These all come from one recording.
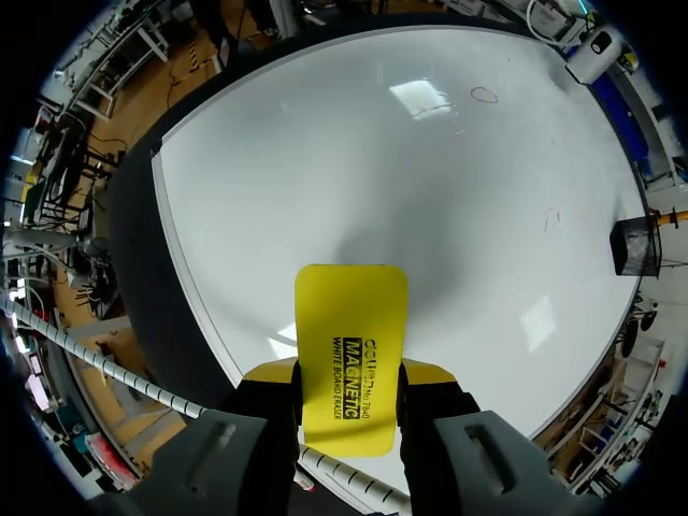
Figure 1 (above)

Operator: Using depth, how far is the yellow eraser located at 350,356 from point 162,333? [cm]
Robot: 22.2 centimetres
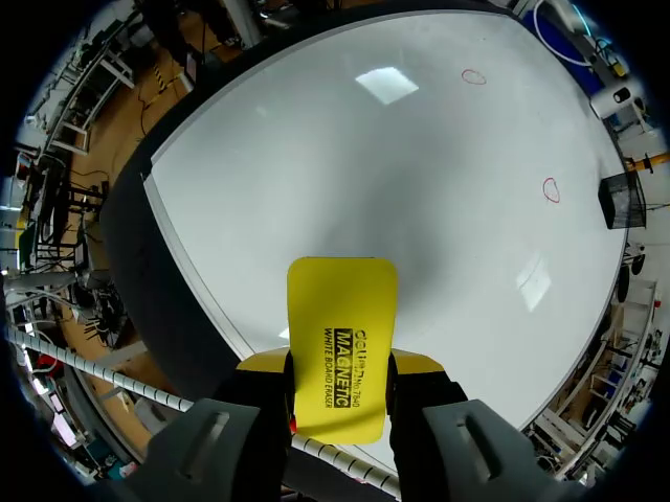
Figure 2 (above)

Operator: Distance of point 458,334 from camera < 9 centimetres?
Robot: nope
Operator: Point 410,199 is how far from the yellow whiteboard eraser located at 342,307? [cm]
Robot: 11.3 centimetres
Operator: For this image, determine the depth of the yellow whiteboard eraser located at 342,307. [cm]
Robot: 8.7 centimetres
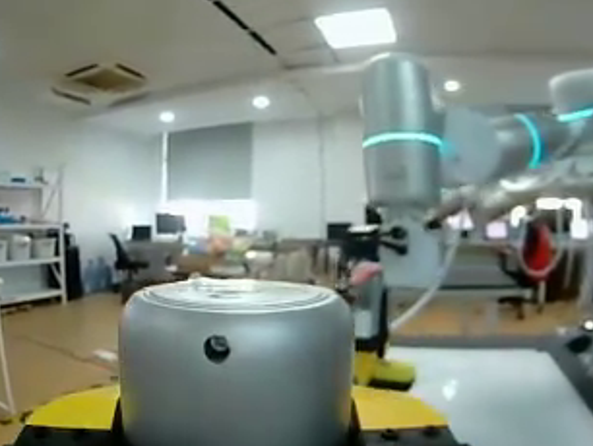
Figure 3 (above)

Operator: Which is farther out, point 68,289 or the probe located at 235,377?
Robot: point 68,289
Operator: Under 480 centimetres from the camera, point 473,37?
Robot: yep
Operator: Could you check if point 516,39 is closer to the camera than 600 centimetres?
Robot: yep
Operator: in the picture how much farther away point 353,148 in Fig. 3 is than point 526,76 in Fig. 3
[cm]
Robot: 109.1 centimetres
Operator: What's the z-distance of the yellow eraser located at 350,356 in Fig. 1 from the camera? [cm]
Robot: 8.6 centimetres
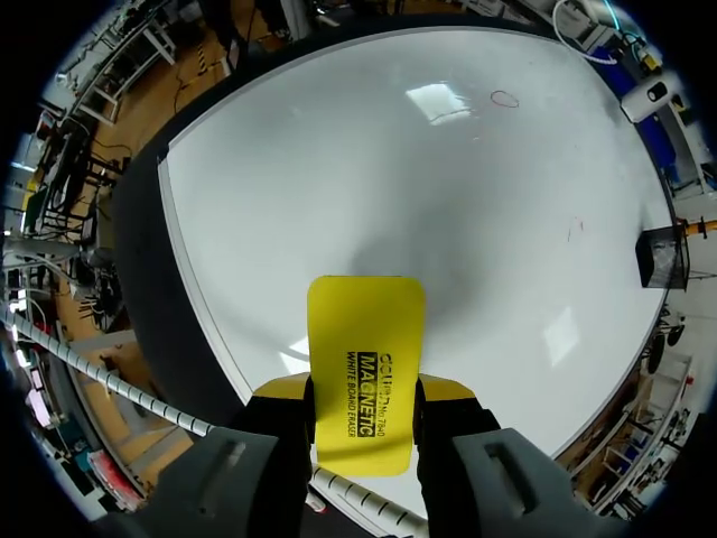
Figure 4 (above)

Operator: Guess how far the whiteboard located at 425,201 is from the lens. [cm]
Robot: 17.1 centimetres
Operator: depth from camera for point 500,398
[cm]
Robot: 16.6 centimetres
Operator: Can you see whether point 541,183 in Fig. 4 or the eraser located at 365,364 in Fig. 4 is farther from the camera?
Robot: point 541,183 in Fig. 4
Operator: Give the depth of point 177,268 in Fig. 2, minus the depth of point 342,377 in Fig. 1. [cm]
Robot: 8.1 centimetres
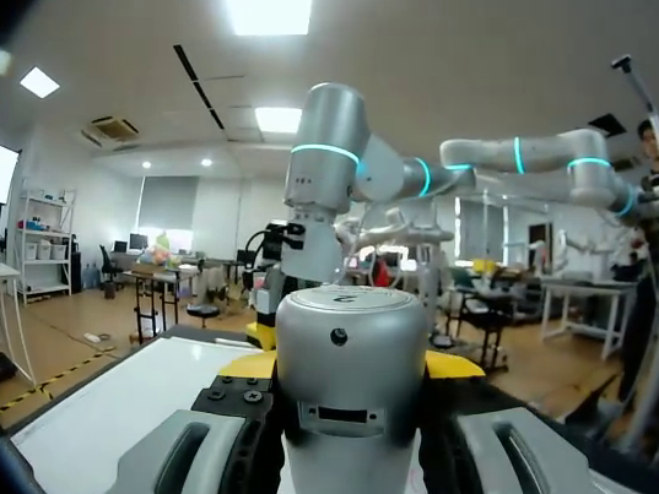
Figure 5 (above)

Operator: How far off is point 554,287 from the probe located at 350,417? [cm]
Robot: 372.2 centimetres
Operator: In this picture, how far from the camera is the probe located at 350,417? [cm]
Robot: 6.6 centimetres
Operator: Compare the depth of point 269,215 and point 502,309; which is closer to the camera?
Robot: point 502,309
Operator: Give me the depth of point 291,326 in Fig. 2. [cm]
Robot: 8.6 centimetres
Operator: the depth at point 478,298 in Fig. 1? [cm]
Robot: 16.8 centimetres
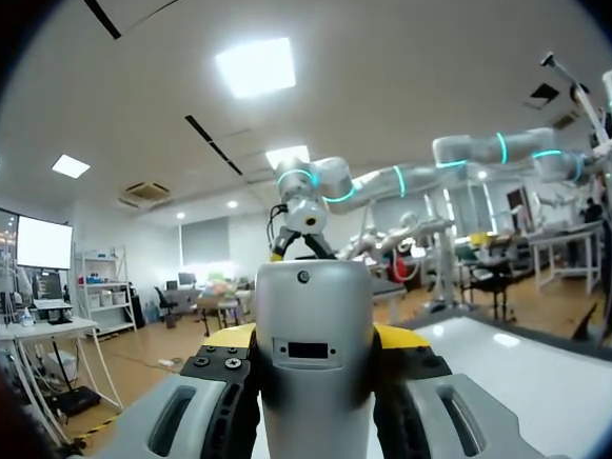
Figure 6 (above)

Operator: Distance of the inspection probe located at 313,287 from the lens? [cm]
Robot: 7.9 centimetres
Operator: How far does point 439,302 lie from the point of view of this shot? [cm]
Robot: 203.7 centimetres
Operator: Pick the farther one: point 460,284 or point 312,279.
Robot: point 460,284
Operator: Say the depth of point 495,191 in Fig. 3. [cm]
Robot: 161.9 centimetres
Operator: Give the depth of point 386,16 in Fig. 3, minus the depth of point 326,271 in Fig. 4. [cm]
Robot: 281.6 centimetres
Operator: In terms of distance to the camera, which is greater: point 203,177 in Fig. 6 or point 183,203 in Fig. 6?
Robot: point 183,203 in Fig. 6
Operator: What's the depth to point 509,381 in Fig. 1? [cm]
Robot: 16.5 centimetres
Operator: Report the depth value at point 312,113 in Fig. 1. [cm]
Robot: 17.4 centimetres
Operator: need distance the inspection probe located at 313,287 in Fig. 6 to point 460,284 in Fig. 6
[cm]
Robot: 289.4 centimetres
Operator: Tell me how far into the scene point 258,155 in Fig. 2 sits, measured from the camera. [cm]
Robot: 16.5 centimetres
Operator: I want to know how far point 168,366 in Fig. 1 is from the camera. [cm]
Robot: 17.2 centimetres
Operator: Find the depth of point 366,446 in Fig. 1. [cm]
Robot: 8.4 centimetres
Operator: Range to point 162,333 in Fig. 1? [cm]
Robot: 17.3 centimetres
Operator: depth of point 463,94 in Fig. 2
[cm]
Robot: 16.0 centimetres
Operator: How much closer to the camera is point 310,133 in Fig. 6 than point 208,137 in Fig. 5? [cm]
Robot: 70.5 centimetres
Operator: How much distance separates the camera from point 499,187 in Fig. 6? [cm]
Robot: 373.7 centimetres
